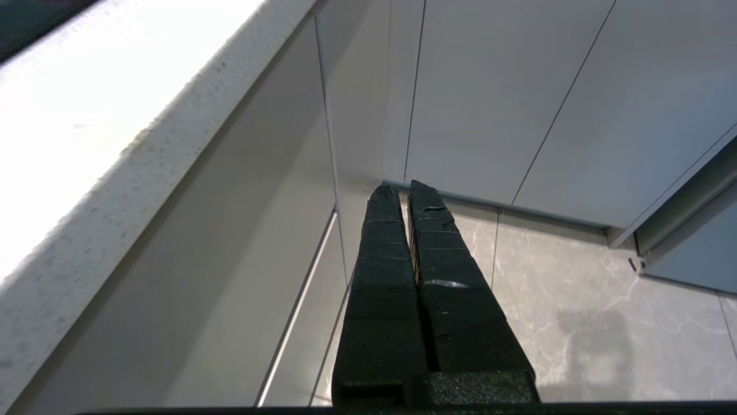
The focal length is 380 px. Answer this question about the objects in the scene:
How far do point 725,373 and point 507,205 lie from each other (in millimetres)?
668

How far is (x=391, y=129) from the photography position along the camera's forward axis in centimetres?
98.4

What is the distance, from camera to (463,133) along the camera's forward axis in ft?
3.075

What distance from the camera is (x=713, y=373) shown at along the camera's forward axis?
921mm

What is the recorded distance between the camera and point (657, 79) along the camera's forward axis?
70.5 centimetres

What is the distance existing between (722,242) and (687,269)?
0.438 feet

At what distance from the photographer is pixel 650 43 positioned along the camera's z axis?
0.660 meters

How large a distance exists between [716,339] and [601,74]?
0.791m

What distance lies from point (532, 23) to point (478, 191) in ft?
1.602

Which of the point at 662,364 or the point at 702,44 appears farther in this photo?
the point at 662,364

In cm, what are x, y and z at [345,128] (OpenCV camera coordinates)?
(-3.5, -13.6, 60.9)

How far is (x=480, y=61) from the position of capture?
2.543 ft

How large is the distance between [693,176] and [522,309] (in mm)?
525

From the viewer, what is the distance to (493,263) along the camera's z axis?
108.0 centimetres

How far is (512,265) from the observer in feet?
3.535

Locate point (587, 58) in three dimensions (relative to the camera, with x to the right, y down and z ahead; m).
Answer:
(0.424, -0.294, 0.711)

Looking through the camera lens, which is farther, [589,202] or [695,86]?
[589,202]

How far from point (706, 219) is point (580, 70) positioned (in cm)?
48.4

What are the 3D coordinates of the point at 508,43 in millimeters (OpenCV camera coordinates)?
(279, -330, 730)

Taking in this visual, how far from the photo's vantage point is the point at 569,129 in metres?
0.844
